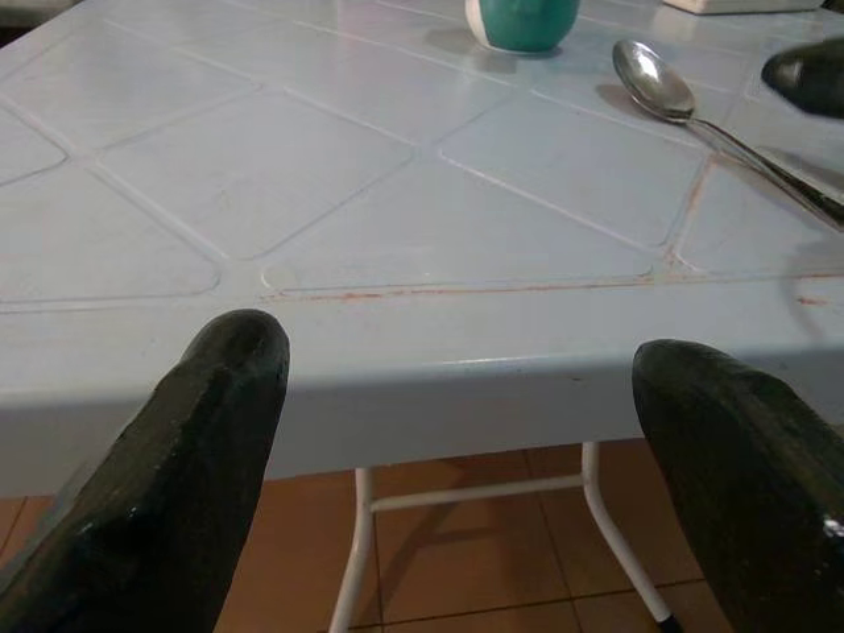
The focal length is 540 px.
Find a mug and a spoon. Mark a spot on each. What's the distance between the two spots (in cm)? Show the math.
Mug: pixel (508, 25), depth ≈ 34.2 cm
Spoon: pixel (652, 82), depth ≈ 29.4 cm
Difference across the image ≈ 9.2 cm
Depth difference = 34.2 - 29.4 = 4.8 cm
Distance = √(difference across the image² + depth difference²) = √(9.2² + 4.8²) = 10.4 cm
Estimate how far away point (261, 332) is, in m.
0.091
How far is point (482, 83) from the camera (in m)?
0.300
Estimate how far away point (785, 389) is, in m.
0.074
